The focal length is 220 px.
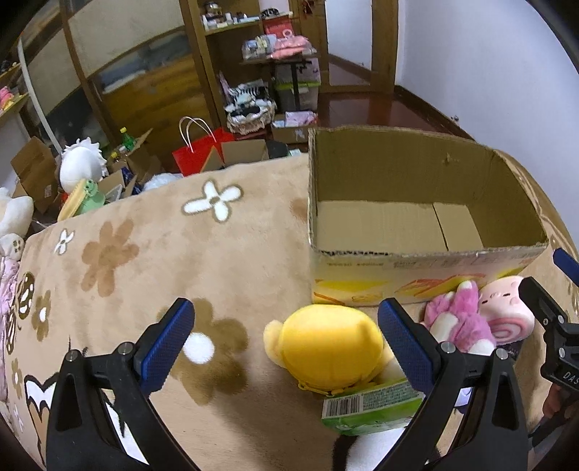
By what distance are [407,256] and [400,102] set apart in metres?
2.086

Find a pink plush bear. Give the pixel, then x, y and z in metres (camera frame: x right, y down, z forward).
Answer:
[459, 322], at (0.130, 0.065, 0.121)

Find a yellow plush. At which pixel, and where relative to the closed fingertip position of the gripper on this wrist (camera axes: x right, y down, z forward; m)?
[329,344], offset (0.033, 0.049, 0.027)

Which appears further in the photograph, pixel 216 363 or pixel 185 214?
pixel 185 214

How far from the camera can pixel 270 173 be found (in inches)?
13.35

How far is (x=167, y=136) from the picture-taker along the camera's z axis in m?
1.126

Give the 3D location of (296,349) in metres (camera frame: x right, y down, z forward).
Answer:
(0.008, 0.087, 0.158)

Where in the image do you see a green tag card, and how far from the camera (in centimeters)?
(369, 409), 10.9 centimeters

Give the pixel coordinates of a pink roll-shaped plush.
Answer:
[506, 311]

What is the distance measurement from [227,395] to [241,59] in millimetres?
1462

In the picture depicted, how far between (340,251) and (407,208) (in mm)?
197

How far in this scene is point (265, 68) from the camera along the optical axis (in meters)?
1.075

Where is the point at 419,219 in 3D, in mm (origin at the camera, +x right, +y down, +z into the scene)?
(173, -23, 253)

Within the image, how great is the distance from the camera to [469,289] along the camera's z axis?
0.449 feet

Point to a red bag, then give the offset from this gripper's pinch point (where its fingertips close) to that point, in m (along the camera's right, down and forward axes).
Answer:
(199, 152), offset (-0.305, -0.329, 0.567)

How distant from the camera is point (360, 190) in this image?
26.2 cm

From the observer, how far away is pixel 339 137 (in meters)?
0.206

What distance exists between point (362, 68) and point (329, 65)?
31.2 cm

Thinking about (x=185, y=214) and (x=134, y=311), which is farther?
(x=185, y=214)

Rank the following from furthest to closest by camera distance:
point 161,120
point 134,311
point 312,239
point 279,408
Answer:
point 161,120 > point 134,311 > point 279,408 > point 312,239

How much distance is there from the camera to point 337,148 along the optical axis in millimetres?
217

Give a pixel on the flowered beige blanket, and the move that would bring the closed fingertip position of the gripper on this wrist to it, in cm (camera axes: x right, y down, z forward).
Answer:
(144, 261), offset (-20.2, 0.0, 14.1)

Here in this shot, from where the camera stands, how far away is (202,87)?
2.986 feet
